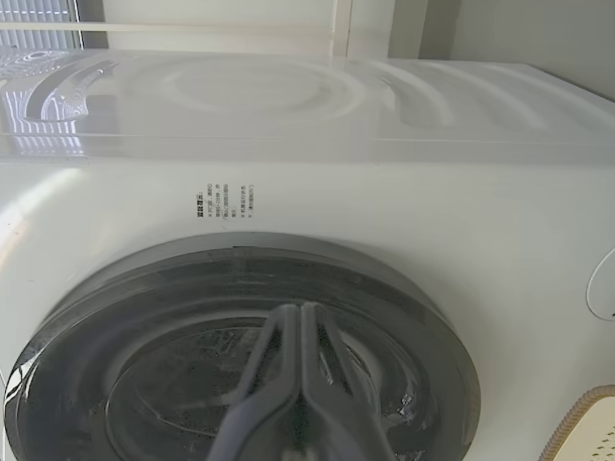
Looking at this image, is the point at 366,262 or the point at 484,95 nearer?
the point at 366,262

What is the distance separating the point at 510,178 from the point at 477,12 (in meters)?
0.679

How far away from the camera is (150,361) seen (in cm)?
45.8

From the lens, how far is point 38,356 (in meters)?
0.393

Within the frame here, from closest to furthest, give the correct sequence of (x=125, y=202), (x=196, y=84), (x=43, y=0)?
(x=125, y=202)
(x=196, y=84)
(x=43, y=0)

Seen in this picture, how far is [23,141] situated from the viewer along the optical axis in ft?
1.227

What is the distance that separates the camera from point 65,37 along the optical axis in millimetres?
1050

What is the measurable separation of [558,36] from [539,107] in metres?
0.268

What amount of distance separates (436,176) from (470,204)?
1.58 inches

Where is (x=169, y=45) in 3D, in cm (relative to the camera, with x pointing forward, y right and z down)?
(108.4, -30.6, -41.0)

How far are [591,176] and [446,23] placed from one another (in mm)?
715

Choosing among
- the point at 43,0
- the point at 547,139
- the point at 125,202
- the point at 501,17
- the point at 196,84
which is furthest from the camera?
the point at 43,0

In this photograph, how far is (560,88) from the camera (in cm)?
61.6

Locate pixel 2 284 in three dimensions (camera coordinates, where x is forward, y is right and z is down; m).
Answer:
(0.401, -0.257, 0.046)

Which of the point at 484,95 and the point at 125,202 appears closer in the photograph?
the point at 125,202

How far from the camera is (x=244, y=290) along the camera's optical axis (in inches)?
14.96

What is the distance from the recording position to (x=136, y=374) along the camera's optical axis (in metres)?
0.465

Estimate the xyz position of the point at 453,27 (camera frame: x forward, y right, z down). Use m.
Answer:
(1.017, 0.298, -0.413)

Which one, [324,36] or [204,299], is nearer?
[204,299]

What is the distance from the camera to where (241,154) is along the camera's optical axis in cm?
37.4

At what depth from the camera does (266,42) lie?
3.617ft

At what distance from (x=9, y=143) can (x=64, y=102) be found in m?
0.103

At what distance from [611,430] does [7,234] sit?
56.7 cm
